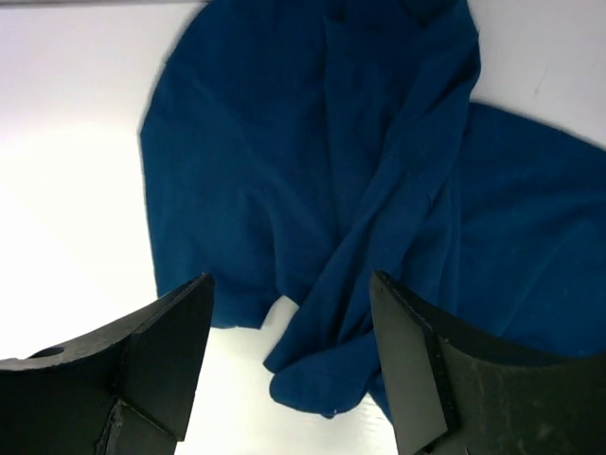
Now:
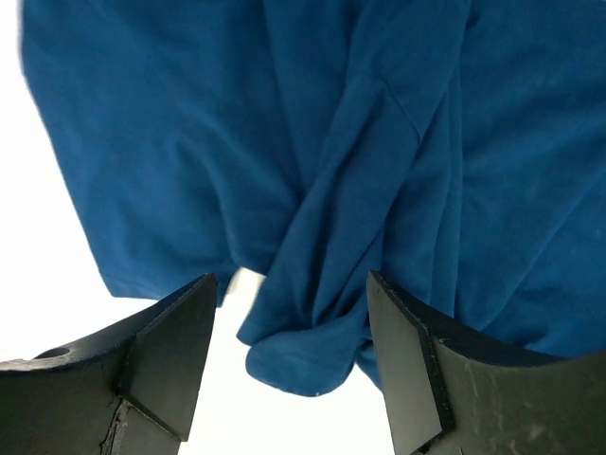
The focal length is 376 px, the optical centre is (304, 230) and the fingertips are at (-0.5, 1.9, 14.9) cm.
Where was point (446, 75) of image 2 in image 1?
[450, 162]
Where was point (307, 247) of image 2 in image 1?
[339, 278]
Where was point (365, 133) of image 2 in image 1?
[391, 195]
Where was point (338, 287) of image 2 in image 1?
[363, 310]
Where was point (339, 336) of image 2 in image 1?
[360, 352]
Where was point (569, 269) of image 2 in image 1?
[546, 320]
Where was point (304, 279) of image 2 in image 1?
[333, 305]
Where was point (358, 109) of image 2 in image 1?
[387, 179]
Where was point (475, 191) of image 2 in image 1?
[471, 249]
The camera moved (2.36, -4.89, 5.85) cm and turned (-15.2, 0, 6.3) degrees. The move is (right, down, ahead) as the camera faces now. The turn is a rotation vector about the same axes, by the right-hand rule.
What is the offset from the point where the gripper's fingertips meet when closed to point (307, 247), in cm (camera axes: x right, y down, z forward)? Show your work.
In image 1: (339, 278)
Lens distortion: small
With the camera's turn undone = (339, 278) rotated by (15.2, 0, -6.3) degrees = (339, 174)
Shift in y = 174 - 247 = -73 px
Pixels from centre = 174 - 230 = -56 px
Depth = (focal length * move down - pixels from centre * move ahead) / shift = (376 * (-4.89) - (-56) * 5.85) / (-73) = (-1838.64 - (-327.6)) / (-73) = -1511.04 / (-73) = 20.7 cm
Right of the camera = (x - centre x) * depth / focal length = (307 - 304) * 20.7 / 376 = 0.2 cm
Down from the camera = (y - centre y) * depth / focal length = (247 - 230) * 20.7 / 376 = 0.9 cm
From the fingertips = (right, down, depth) - fingertips = (0.2, 0.9, 20.7) - (-0.5, 1.9, 14.9) = (0.7, -1.0, 5.8) cm
Would closing now pinch that exact spot? no
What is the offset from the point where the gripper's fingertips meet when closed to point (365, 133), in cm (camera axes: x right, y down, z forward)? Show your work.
In image 1: (391, 195)
Lens distortion: small
With the camera's turn undone = (391, 195) rotated by (15.2, 0, -6.3) degrees = (386, 79)
Shift in y = 79 - 133 = -54 px
Pixels from centre = 79 - 230 = -151 px
Depth = (focal length * move down - pixels from centre * move ahead) / shift = (376 * (-4.89) - (-151) * 5.85) / (-54) = (-1838.64 - (-883.35)) / (-54) = -955.29 / (-54) = 17.7 cm
Right of the camera = (x - centre x) * depth / focal length = (365 - 304) * 17.7 / 376 = 2.9 cm
Down from the camera = (y - centre y) * depth / focal length = (133 - 230) * 17.7 / 376 = -4.6 cm
From the fingertips = (right, down, depth) - fingertips = (2.9, -4.6, 17.7) - (-0.5, 1.9, 14.9) = (3.4, -6.5, 2.8) cm
Would closing now pinch that exact spot? no
